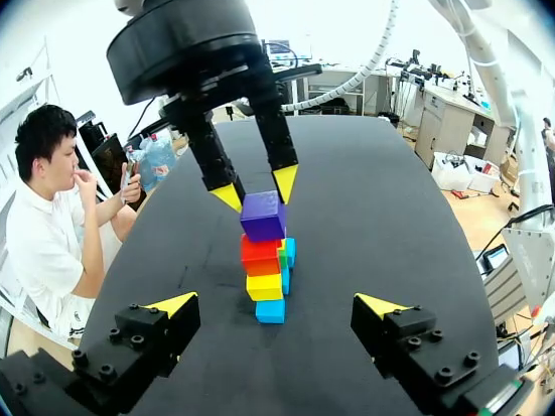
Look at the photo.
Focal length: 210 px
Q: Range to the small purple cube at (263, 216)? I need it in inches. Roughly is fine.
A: Approximately 6 in
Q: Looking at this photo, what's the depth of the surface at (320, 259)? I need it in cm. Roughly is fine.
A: Approximately 30 cm
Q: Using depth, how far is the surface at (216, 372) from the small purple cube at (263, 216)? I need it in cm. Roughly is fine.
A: Approximately 20 cm
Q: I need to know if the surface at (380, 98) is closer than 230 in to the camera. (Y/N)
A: Y
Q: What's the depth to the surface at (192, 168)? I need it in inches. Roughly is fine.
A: Approximately 21 in
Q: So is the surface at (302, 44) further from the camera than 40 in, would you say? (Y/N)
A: Y
